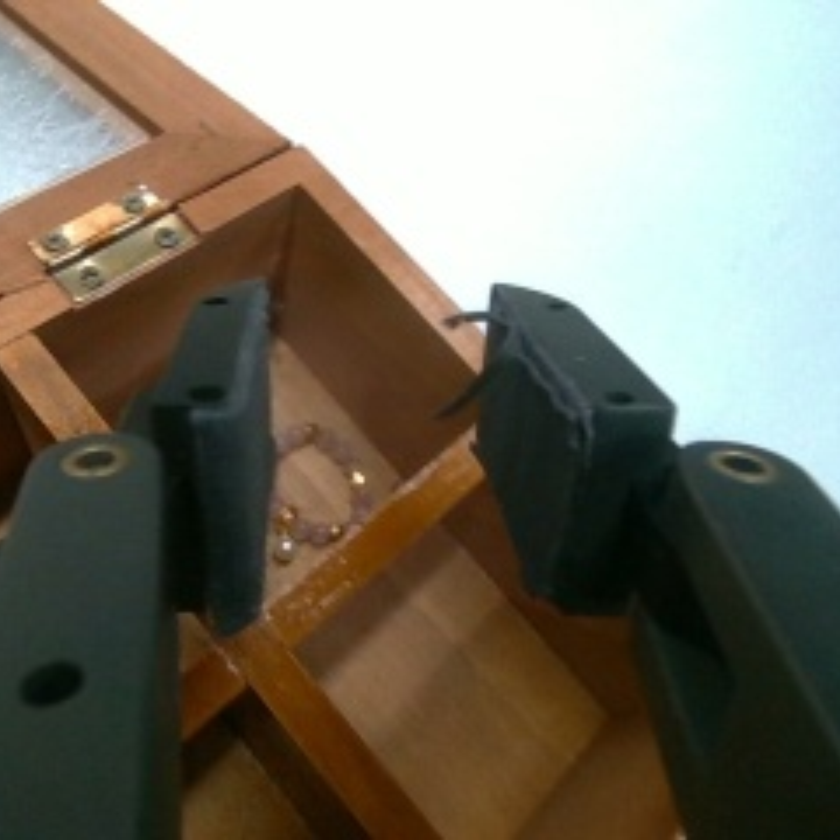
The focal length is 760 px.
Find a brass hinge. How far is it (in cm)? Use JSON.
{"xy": [106, 243], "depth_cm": 13.0}
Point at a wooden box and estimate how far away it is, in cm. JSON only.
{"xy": [414, 708], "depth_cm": 15.5}
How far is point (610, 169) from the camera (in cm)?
23.8
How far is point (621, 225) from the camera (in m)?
0.229
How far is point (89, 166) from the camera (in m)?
0.145
